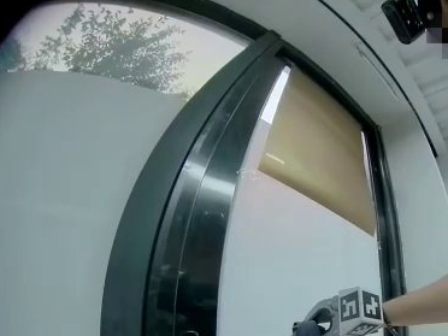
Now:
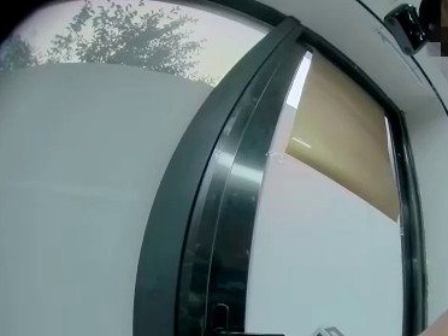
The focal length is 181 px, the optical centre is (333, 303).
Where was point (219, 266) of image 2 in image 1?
[187, 289]
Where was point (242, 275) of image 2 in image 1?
[214, 295]
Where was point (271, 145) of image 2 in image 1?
[243, 161]
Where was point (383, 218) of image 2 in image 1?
[359, 233]
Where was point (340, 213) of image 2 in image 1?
[315, 230]
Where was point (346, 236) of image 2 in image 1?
[321, 253]
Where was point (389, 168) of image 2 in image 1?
[365, 182]
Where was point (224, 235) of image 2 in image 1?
[192, 258]
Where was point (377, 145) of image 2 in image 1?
[353, 160]
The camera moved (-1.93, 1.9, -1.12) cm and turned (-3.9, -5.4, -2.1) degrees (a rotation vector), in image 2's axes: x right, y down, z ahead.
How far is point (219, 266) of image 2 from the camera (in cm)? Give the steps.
Same point in image 1: (187, 289)
Lens distortion: too large to triangulate
Estimated depth ≈ 30.1 cm
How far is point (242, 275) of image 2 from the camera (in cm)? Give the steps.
Same point in image 1: (214, 295)
Lens distortion: too large to triangulate
Estimated depth ≈ 33.8 cm
